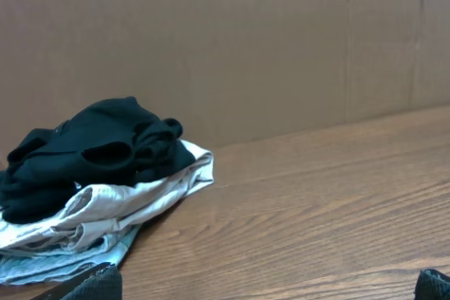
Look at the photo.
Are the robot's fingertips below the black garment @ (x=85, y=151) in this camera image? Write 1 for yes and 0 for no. 1
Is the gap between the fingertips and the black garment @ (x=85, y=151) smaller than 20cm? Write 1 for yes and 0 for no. 0
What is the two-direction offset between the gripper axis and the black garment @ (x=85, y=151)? left 19.2cm, then down 4.9cm
